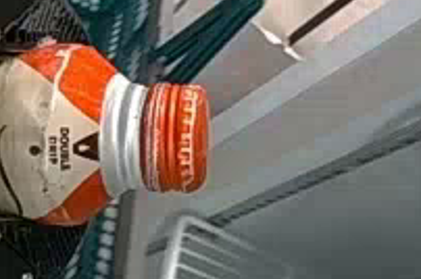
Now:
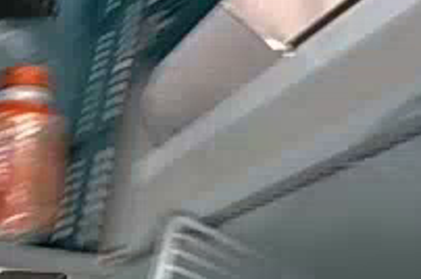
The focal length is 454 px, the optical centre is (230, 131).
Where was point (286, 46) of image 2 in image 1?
[286, 41]
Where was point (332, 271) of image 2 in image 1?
[333, 266]
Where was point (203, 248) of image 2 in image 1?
[208, 246]
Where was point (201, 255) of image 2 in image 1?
[206, 252]
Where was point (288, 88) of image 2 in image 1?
[292, 98]
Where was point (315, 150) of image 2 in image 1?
[317, 155]
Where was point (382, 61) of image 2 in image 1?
[381, 74]
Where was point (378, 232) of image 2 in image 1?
[377, 229]
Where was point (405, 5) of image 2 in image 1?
[403, 22]
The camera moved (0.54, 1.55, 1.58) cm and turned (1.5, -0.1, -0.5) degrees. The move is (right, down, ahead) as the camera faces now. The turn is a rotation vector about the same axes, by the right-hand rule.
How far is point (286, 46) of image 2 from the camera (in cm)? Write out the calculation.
Match in image 1: (286, 41)
Lens distortion: small
Without the rotation = (286, 41) rotated by (-1.5, 0.1, 0.5) degrees = (287, 54)
Shift in y = 54 - 46 = 8 px, too small to triangulate
Depth by eye ≈ 138.7 cm
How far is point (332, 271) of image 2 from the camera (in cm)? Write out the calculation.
Match in image 1: (333, 266)
Lens distortion: small
Without the rotation = (333, 266) rotated by (-1.5, 0.1, 0.5) degrees = (333, 280)
Shift in y = 280 - 271 = 9 px, too small to triangulate
Depth by eye ≈ 55.6 cm
